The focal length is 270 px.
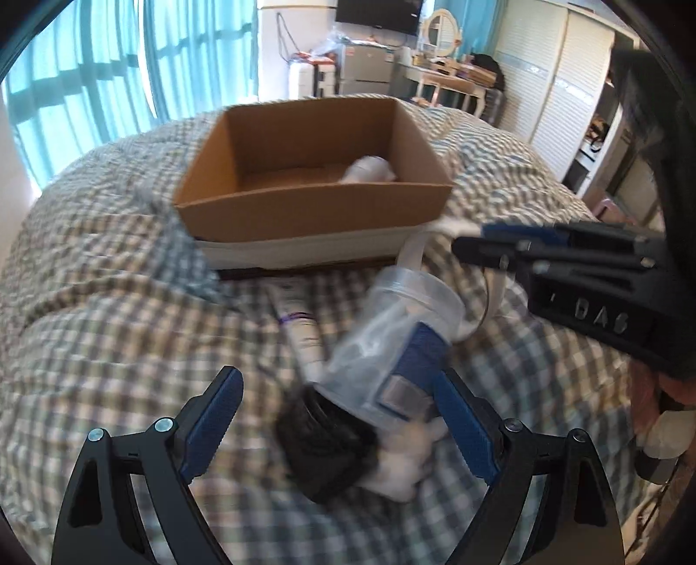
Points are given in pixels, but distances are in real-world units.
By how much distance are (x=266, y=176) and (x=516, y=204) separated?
32.2cm

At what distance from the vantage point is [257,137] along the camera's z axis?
28.4 cm

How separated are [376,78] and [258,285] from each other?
6.698ft

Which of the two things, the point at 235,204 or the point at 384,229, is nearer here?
the point at 235,204

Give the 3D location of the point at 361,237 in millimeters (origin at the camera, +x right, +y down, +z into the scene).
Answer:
(20, -50, 217)

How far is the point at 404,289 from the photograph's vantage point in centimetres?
15.2

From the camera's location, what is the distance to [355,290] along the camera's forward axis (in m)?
0.26

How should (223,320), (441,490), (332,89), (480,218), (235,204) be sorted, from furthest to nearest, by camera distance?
(332,89), (480,218), (223,320), (235,204), (441,490)

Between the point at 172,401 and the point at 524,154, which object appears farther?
the point at 524,154

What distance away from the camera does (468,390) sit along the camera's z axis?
87mm

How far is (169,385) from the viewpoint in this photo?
0.14 metres

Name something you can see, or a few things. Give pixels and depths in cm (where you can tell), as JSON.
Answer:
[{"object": "white tube", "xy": [300, 330], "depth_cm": 20.9}, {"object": "clear plastic jar", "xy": [392, 343]}]

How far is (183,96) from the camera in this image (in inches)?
56.02

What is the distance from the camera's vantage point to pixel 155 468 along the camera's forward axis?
0.05 m

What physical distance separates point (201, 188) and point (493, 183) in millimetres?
353

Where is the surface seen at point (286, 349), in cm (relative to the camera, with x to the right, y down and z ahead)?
(-4.0, 4.1, 20.4)

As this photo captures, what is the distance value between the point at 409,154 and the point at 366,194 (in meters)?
0.13

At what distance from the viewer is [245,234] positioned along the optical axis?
0.19 metres
